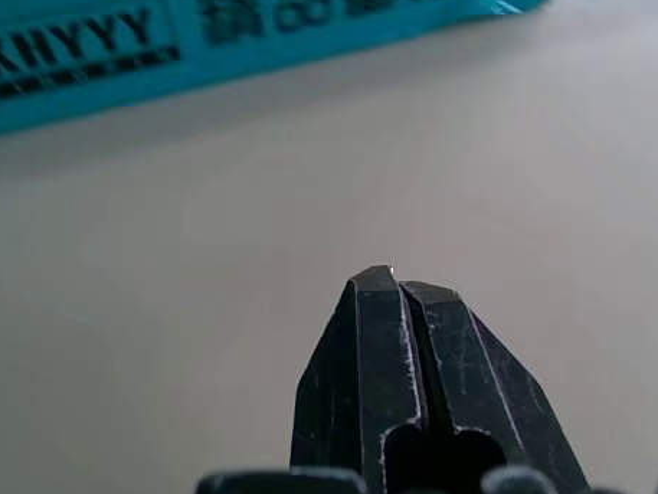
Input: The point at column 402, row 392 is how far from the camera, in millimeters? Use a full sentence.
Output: Relative to the camera, the point at column 402, row 392 sits at a depth of 64 mm.
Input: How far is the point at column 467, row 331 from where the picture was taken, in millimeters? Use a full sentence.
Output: The camera sees the point at column 467, row 331 at a depth of 74 mm.
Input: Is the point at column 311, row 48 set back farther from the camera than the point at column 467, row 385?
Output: yep
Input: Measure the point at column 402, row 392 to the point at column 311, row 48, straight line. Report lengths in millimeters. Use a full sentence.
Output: The real-world distance between the point at column 402, row 392 and the point at column 311, row 48 is approximately 171 mm.
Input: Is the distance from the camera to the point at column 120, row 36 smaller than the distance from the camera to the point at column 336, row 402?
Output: nope
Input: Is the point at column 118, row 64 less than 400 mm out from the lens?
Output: yep
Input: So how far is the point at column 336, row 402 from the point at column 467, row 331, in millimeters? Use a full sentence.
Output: The distance from the point at column 336, row 402 to the point at column 467, row 331 is 20 mm.
